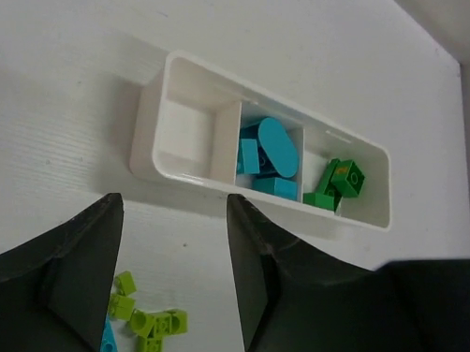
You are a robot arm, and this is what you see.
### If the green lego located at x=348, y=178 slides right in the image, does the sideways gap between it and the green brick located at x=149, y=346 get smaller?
no

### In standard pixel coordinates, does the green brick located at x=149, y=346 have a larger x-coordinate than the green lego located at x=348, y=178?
no

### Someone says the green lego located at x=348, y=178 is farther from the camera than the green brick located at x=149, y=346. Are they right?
yes

